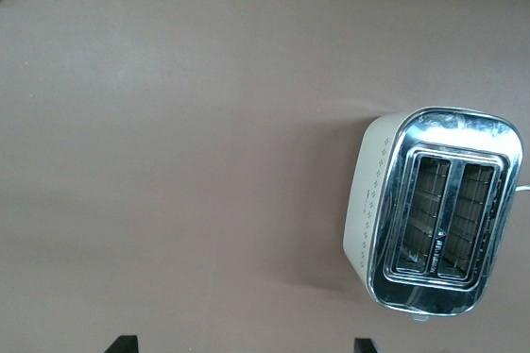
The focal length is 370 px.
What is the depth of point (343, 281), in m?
0.63
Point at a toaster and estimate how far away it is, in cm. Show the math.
Position in the image: (437, 169)
Edge pixels: (406, 310), (451, 108)
Apparent size = sqrt((451 - 406)**2 + (310 - 108)**2) = 207 px
Physical size ~ 24.6 cm
Depth = focal length * physical size / apparent size = 370 * 24.6 / 207 = 44.0 cm
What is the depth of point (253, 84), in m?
0.57
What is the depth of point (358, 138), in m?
0.58
